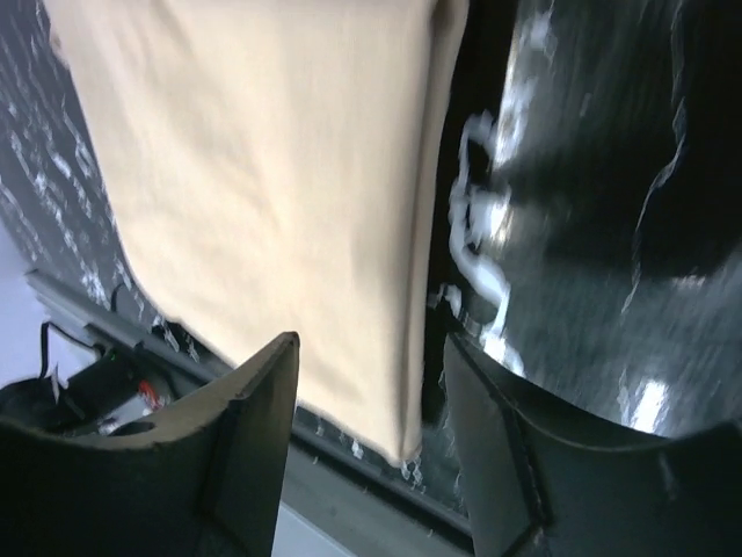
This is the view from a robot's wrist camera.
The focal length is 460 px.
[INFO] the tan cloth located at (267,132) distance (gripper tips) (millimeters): 94
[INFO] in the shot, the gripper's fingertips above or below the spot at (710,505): above
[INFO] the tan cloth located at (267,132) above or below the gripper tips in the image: above
